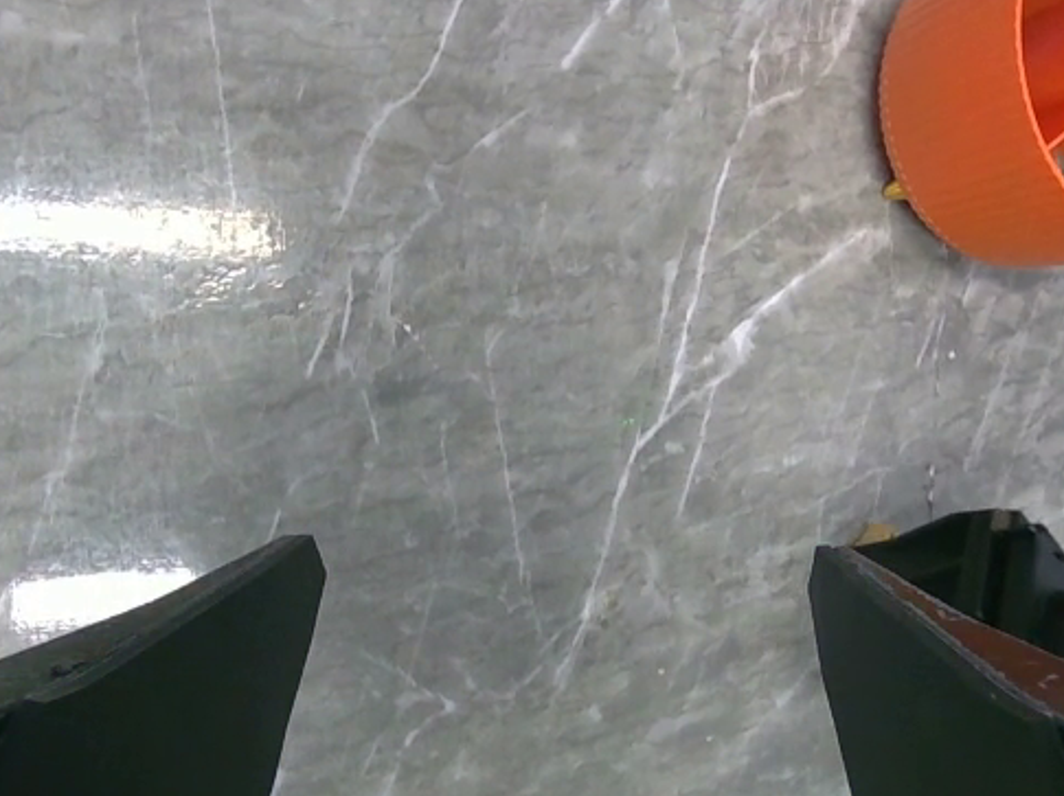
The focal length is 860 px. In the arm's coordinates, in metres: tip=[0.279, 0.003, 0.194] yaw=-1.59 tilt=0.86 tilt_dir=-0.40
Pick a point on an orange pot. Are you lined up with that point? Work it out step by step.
Orange pot: at (951, 126)
Where the gripper would land if lowered straight down: (387, 459)
Error right in the image: about 0.205 m
Error up in the image: about 0.130 m
Image right, in the arm's axes = (cos(yaw), sin(yaw)) = (cos(-1.59), sin(-1.59)) = (-0.019, -1.000)
Image up, in the arm's axes = (-sin(yaw), cos(yaw)) = (1.000, -0.019)
Move = error right * image right + error up * image up = 0.205 * (-0.019, -1.000) + 0.130 * (1.000, -0.019) = (0.126, -0.207) m
Target = tip + move = (0.279, 0.003) + (0.126, -0.207) = (0.405, -0.204) m
Length of the move = sqrt(0.126^2 + (-0.207)^2) = 0.242 m
Lined up (within 0.02 m)? 0.242 >= 0.02, so no
